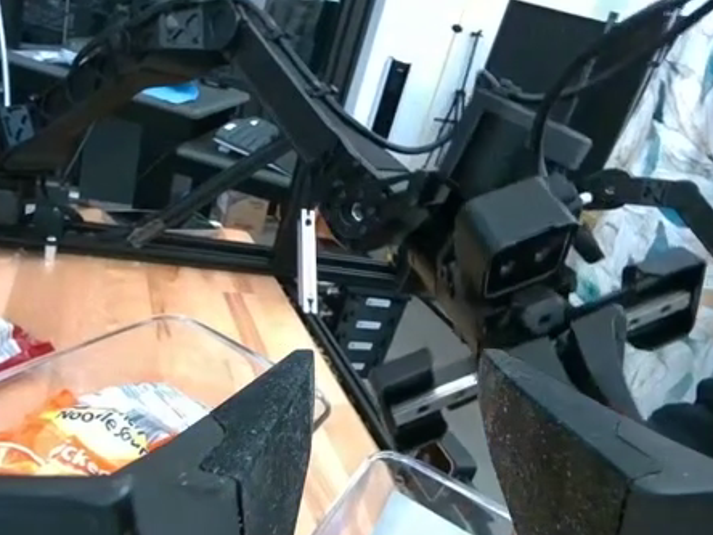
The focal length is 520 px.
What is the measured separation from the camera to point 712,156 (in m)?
2.110

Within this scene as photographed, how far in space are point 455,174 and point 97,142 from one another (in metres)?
0.947

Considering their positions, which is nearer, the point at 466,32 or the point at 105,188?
the point at 105,188

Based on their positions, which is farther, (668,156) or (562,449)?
(668,156)

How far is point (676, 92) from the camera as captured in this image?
2250mm

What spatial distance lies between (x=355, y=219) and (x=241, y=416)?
290 mm

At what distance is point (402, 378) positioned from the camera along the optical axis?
26.7 cm

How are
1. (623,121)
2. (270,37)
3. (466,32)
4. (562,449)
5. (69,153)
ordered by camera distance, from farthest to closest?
(466,32) → (623,121) → (69,153) → (270,37) → (562,449)

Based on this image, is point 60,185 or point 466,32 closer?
point 60,185

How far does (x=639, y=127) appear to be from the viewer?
7.801 ft

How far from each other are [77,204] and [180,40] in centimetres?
45.6

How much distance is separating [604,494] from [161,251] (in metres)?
0.708

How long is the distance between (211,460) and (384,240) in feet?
0.998

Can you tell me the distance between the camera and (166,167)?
1105 mm

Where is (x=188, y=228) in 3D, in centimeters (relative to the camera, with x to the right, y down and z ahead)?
(-26.3, -6.0, 81.1)

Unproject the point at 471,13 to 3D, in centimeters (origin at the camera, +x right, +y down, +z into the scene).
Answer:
(66.6, -147.5, 305.0)

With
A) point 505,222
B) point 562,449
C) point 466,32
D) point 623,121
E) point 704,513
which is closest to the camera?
point 704,513

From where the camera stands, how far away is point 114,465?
0.842 feet

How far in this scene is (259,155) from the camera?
699 millimetres

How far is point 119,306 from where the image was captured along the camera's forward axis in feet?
1.890

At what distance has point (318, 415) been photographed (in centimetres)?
50.7

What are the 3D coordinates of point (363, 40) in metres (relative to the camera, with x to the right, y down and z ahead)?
(0.009, -0.296, 0.683)
